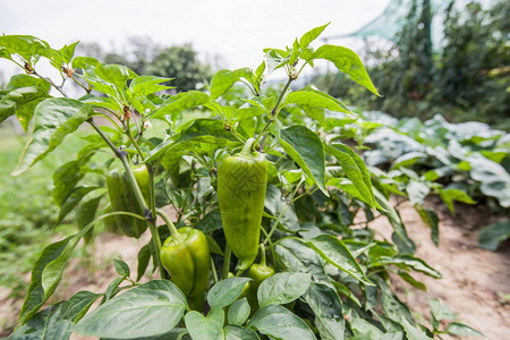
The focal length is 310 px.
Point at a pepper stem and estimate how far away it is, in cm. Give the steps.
Position in the image: (169, 224)
Edges: (156, 207), (179, 238)
Apparent size = √((179 - 156)² + (238 - 207)²) = 39 px
Real size ≈ 3.9 cm
Distance = focal length × real size / apparent size = 310 × 3.9 / 39 = 31.0 cm
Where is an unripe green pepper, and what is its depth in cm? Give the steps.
Position in the image: (243, 201)
Edges: (241, 270), (248, 139)
Apparent size = √((248 - 241)² + (270 - 139)²) = 131 px
Real size ≈ 12.1 cm
Distance = focal length × real size / apparent size = 310 × 12.1 / 131 = 28.6 cm
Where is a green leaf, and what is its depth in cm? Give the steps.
Position in the image: (194, 138)
Edges: (144, 160), (228, 132)
Apparent size = √((228 - 144)² + (160 - 132)²) = 89 px
Real size ≈ 8.1 cm
Distance = focal length × real size / apparent size = 310 × 8.1 / 89 = 28.2 cm
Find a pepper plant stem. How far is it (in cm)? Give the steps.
Position in the image: (137, 195)
Edges: (91, 118), (167, 275)
Apparent size = √((167 - 91)² + (275 - 118)²) = 174 px
Real size ≈ 18.2 cm
Distance = focal length × real size / apparent size = 310 × 18.2 / 174 = 32.4 cm
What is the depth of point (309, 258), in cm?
35.3
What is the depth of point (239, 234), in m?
0.298
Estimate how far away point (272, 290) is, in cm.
30.1
